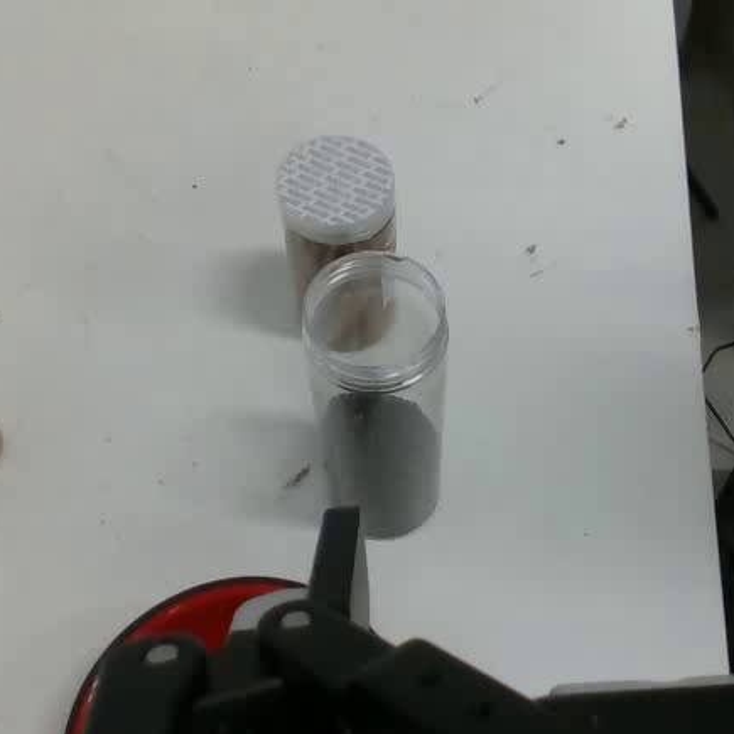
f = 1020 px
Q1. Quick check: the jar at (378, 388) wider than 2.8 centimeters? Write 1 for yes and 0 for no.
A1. 1

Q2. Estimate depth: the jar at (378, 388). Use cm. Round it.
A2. 43 centimeters

